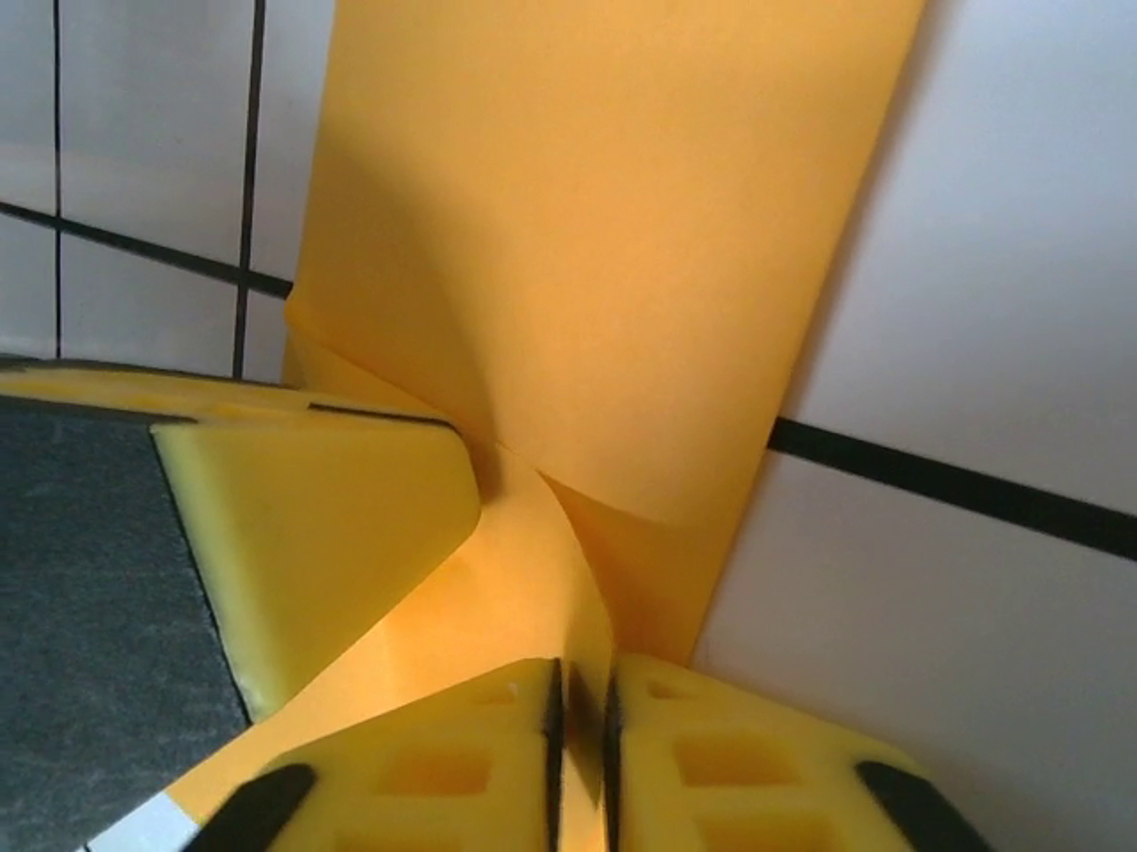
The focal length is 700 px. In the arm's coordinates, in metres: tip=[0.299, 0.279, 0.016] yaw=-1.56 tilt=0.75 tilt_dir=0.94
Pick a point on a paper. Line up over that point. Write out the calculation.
Paper: at (604, 267)
Going straight down, the gripper lands at: (583, 692)
Gap right in the image: about 0.004 m
Gap up in the image: about 0.056 m
Image right, in the arm's axes = (cos(yaw), sin(yaw)) = (cos(-1.56), sin(-1.56)) = (0.011, -1.000)
Image up, in the arm's axes = (-sin(yaw), cos(yaw)) = (1.000, 0.011)
Move = gap right * image right + gap up * image up = 0.004 * (0.011, -1.000) + 0.056 * (1.000, 0.011) = (0.056, -0.003) m
New position = tip + move = (0.299, 0.279) + (0.056, -0.003) = (0.355, 0.276) m
Distance to move = sqrt(0.056^2 + (-0.003)^2) = 0.056 m
Lined up before the move (within 0.02 m)? 0.056 >= 0.02, so no
